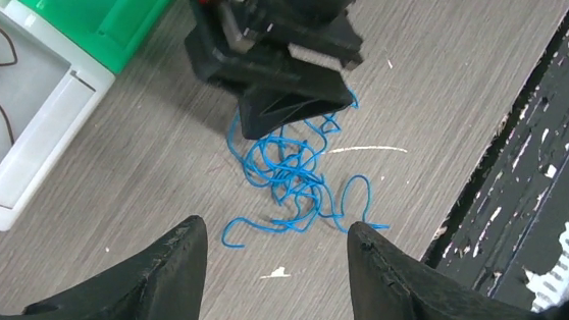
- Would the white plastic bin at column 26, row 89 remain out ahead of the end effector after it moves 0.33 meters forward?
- no
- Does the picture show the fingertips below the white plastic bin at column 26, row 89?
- Yes.
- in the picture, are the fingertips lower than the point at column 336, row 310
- No.
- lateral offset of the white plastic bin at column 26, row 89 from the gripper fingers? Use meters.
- Best guess: 0.172 meters left.
